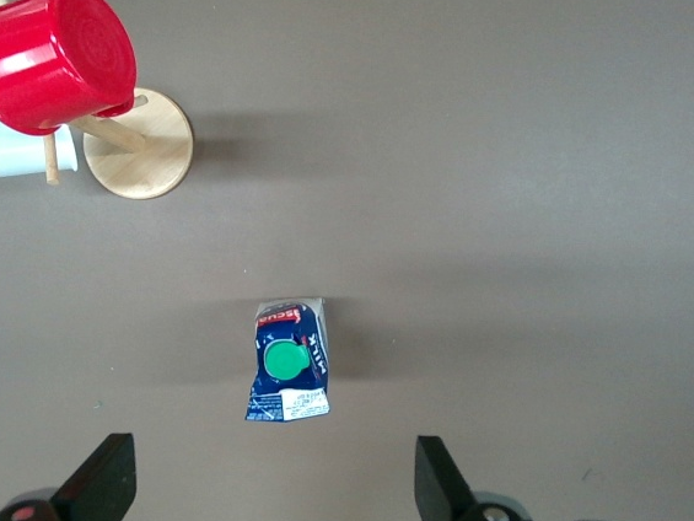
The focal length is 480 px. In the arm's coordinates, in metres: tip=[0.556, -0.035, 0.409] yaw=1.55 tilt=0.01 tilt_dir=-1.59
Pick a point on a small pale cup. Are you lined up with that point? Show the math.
Small pale cup: at (7, 143)
Spot straight below the gripper: (295, 333)
Gap right in the image ≈ -0.234 m
Gap up in the image ≈ 0.162 m
Image right, in the arm's axes = (cos(yaw), sin(yaw)) = (cos(1.55), sin(1.55)) = (0.021, 1.000)
Image up, in the arm's axes = (-sin(yaw), cos(yaw)) = (-1.000, 0.021)
Move = gap right × image right + gap up × image up = -0.234 × (0.021, 1.000) + 0.162 × (-1.000, 0.021) = (-0.167, -0.231) m
Target = tip + move = (0.556, -0.035) + (-0.167, -0.231) = (0.389, -0.266) m
Distance to move = √((-0.167)² + (-0.231)²) = 0.285 m
Lined up (within 0.02 m)? 0.285 ≥ 0.02, so no
